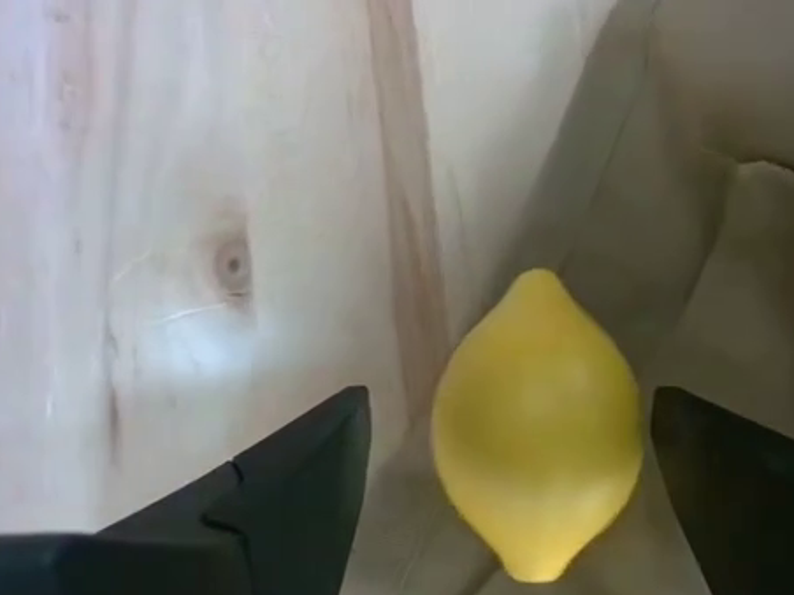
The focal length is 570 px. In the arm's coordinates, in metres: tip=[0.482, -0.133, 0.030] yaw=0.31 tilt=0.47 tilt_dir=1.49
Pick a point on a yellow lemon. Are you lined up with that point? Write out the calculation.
Yellow lemon: pixel (538, 422)
Going straight down, the gripper lands at: (528, 408)
Gap right in the picture: about 0.001 m
Gap up in the picture: about -0.003 m
Picture right, in the arm's axes = (cos(yaw), sin(yaw)) = (cos(0.31), sin(0.31)) = (0.952, 0.305)
Picture up, in the arm's axes = (-sin(yaw), cos(yaw)) = (-0.305, 0.952)
Move = gap right * picture right + gap up * picture up = 0.001 * (0.952, 0.305) + (-0.003) * (-0.305, 0.952) = (0.002, -0.003) m
Target = tip + move = (0.482, -0.133) + (0.002, -0.003) = (0.484, -0.136) m
Distance to move = sqrt(0.002^2 + (-0.003)^2) = 0.004 m
Lined up (within 0.02 m)? 0.004 < 0.02, so yes
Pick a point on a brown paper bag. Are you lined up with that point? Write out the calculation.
Brown paper bag: pixel (793, 264)
Going straight down, the gripper lands at: (528, 408)
Gap right in the picture: about 0.053 m
Gap up in the picture: about 0.029 m
Picture right, in the arm's axes = (cos(yaw), sin(yaw)) = (cos(0.31), sin(0.31)) = (0.952, 0.305)
Picture up, in the arm's axes = (-sin(yaw), cos(yaw)) = (-0.305, 0.952)
Move = gap right * picture right + gap up * picture up = 0.053 * (0.952, 0.305) + 0.029 * (-0.305, 0.952) = (0.042, 0.044) m
Target = tip + move = (0.482, -0.133) + (0.042, 0.044) = (0.524, -0.089) m
Distance to move = sqrt(0.042^2 + 0.044^2) = 0.061 m
Lined up (within 0.02 m)? 0.061 >= 0.02, so no
